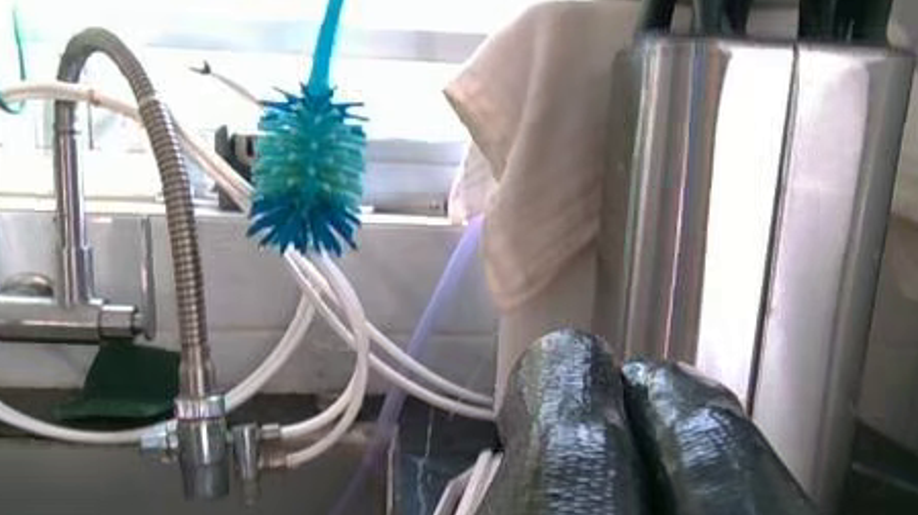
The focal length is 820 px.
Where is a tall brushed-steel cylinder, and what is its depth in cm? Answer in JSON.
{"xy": [753, 148], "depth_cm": 31.7}
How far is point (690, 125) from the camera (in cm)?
32.1
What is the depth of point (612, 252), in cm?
38.1
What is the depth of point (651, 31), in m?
0.357
